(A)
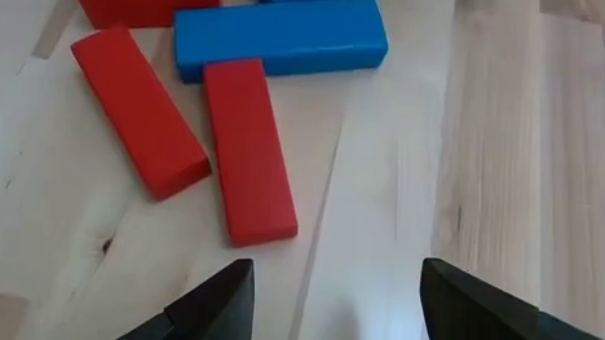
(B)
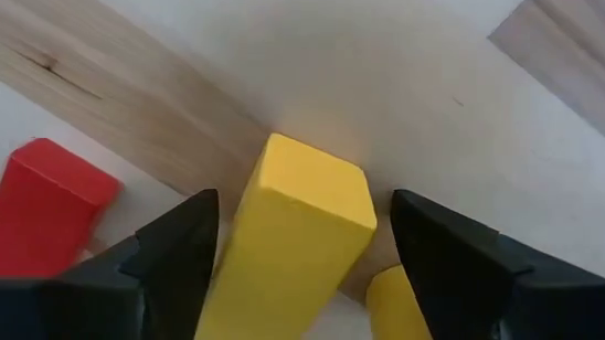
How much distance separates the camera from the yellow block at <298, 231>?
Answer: Somewhere near 8.0 cm.
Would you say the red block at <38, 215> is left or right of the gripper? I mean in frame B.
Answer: Left, judging by the image.
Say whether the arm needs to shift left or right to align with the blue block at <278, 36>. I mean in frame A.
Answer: I'm going with left.
